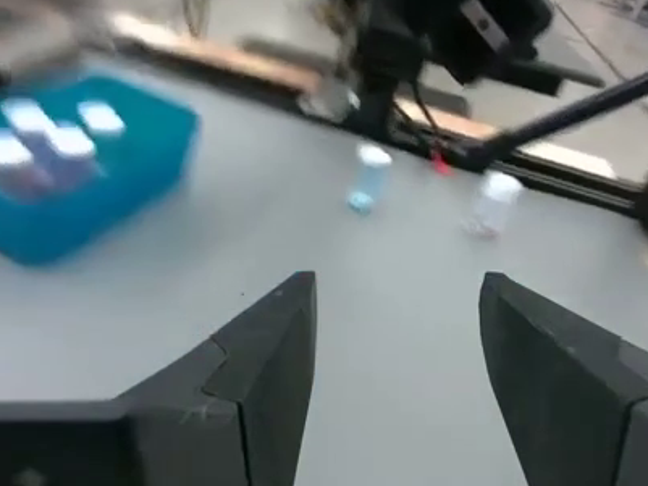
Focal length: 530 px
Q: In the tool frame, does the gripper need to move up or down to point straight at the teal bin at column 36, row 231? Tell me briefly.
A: Move the gripper down.
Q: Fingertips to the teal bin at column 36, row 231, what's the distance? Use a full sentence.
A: The straight-line distance between the gripper tips and the teal bin at column 36, row 231 is 33.0 cm.
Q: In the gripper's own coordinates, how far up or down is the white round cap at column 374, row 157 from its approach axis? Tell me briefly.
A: It's 7.5 cm down in the gripper's frame.
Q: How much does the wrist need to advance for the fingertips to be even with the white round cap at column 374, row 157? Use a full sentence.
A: The approach depth from the fingertips to the white round cap at column 374, row 157 is about 39.3 cm.
